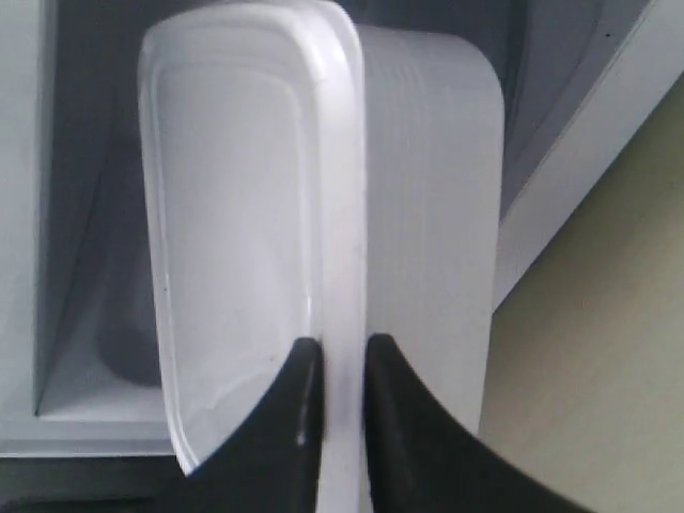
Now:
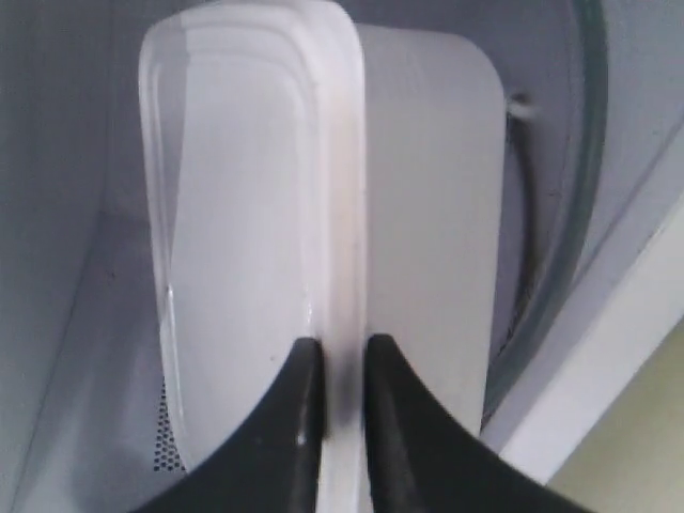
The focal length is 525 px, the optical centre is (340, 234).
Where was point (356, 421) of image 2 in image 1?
moved
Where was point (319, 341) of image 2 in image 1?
moved
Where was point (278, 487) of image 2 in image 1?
on the gripper
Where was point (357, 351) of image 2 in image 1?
moved
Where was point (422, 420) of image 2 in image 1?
on the gripper
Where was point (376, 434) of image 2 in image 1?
on the gripper
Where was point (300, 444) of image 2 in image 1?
on the gripper
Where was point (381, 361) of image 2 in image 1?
on the gripper
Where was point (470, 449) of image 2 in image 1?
on the gripper
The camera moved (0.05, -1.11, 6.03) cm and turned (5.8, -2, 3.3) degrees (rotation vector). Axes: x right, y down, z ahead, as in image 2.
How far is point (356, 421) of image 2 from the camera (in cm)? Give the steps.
Match in image 1: it moved, so can't triangulate
Estimated depth ≈ 11.5 cm
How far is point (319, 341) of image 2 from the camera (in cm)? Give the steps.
Match in image 1: it moved, so can't triangulate
Estimated depth ≈ 11.1 cm
